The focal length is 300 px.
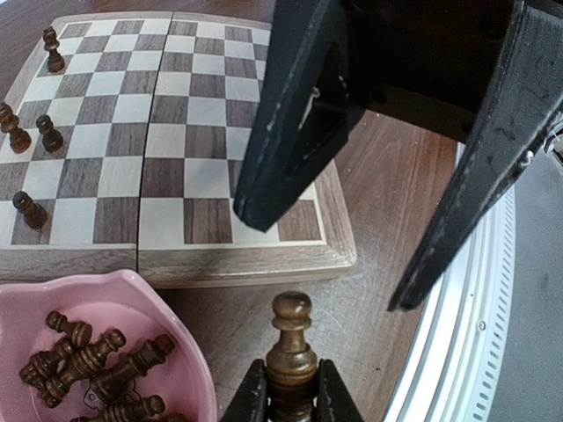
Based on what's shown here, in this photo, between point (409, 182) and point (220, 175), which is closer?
point (220, 175)

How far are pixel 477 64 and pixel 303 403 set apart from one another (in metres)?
0.12

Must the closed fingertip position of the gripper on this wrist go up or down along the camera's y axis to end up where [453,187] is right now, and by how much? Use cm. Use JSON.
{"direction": "up", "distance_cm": 5.9}

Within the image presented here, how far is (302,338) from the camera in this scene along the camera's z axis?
0.264ft

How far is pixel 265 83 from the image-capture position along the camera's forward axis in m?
0.07

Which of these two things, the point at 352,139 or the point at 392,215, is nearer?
the point at 392,215

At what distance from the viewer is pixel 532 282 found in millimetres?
299

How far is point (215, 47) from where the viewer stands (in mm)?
246

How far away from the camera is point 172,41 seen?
23.3cm

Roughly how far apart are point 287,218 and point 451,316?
181 millimetres

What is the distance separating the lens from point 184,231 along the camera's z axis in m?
0.17

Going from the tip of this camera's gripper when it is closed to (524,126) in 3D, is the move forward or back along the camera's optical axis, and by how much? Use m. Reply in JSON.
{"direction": "back", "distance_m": 0.047}

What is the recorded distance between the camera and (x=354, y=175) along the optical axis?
26.6 centimetres

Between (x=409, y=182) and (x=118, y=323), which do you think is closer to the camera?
(x=118, y=323)

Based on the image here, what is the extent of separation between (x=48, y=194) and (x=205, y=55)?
0.18 metres

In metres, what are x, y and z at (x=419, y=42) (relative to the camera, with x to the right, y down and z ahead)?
(0.041, -0.056, 0.077)

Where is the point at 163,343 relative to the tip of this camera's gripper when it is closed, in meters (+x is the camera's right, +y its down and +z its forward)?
(-0.071, 0.015, 0.049)

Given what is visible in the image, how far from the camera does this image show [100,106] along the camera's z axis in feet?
0.60

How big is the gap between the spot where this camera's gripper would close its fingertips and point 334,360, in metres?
0.11

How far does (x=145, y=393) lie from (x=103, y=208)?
11.2cm

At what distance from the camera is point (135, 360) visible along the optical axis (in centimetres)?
13.1

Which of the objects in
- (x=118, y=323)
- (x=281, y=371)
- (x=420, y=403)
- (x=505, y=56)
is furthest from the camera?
(x=420, y=403)

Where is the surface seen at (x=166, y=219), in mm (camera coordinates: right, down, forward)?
(-74, 0, 167)

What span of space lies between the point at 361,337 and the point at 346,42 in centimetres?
19.0

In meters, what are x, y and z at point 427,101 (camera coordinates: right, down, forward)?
(0.052, -0.044, 0.098)

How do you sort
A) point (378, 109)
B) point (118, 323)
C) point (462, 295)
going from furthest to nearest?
point (462, 295)
point (118, 323)
point (378, 109)

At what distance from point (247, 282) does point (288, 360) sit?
10.8 cm
